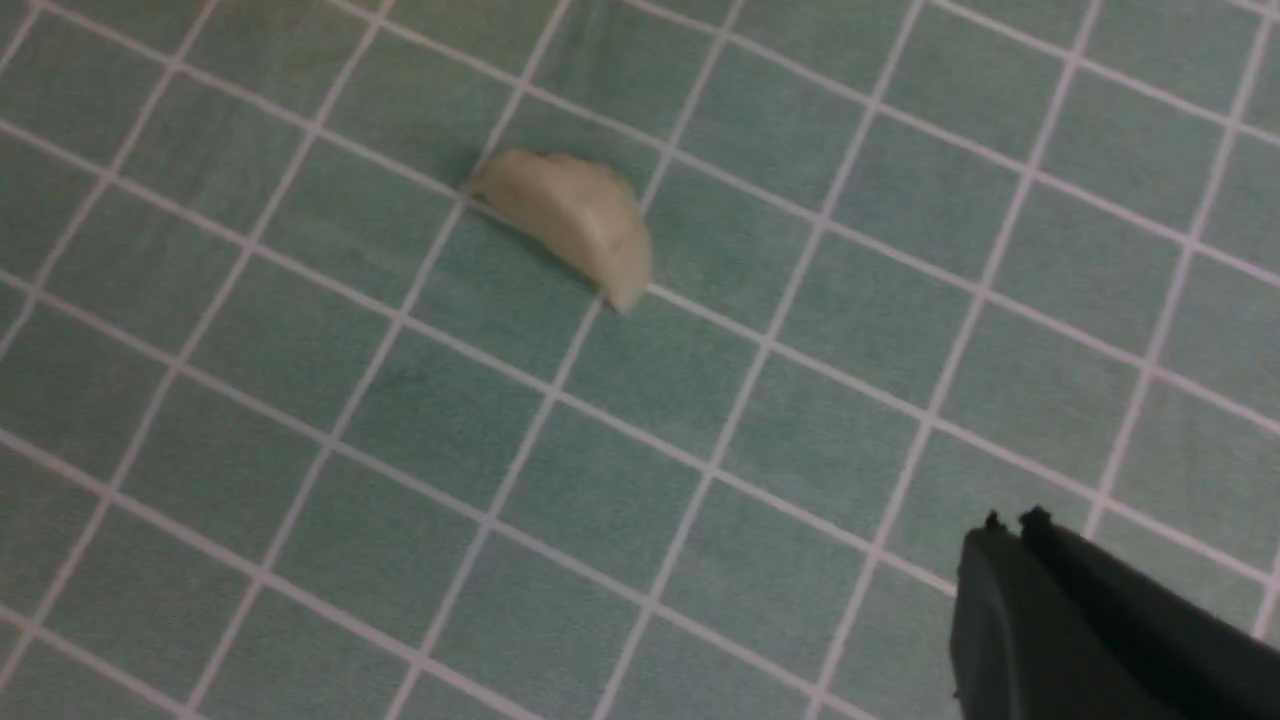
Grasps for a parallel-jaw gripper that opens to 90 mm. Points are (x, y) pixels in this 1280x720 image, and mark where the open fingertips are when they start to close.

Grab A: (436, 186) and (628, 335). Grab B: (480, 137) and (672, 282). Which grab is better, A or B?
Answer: B

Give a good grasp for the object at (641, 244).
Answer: [[515, 275], [630, 141]]

